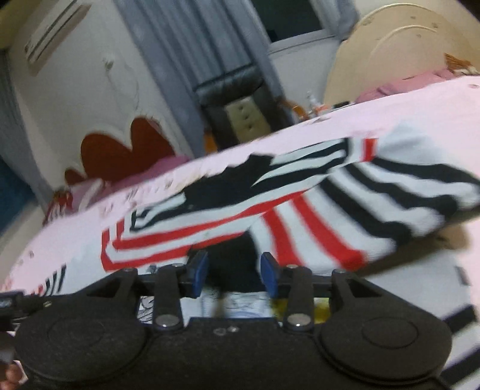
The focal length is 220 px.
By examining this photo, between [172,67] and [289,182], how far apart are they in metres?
1.422

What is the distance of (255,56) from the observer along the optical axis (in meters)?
1.176

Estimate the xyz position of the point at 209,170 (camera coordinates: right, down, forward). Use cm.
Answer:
(-4.8, -6.4, 39.4)

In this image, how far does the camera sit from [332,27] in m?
1.057

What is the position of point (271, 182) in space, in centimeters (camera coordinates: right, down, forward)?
(4.3, -2.9, 27.6)

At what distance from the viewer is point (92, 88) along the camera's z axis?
4.467 feet

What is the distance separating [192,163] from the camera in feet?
1.512

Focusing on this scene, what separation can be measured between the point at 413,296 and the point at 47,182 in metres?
2.497

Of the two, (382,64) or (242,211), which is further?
(382,64)

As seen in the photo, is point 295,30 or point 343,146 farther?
point 295,30

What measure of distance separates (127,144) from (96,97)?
1.661ft

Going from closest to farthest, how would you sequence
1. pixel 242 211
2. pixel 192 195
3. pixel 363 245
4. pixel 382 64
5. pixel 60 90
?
pixel 363 245
pixel 242 211
pixel 192 195
pixel 382 64
pixel 60 90

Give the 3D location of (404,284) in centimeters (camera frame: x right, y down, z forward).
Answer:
(11.6, 5.4, 11.5)

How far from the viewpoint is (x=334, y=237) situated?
16.8 centimetres

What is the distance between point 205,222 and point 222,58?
1353 millimetres

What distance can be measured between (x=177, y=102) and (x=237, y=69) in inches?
17.95

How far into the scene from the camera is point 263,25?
115.1 cm

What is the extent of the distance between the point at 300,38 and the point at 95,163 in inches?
77.60

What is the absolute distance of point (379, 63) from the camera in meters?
1.066

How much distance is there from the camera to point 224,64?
1.230m

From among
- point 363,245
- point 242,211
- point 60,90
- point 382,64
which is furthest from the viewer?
point 60,90

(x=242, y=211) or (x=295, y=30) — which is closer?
(x=242, y=211)

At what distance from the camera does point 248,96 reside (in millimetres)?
1252
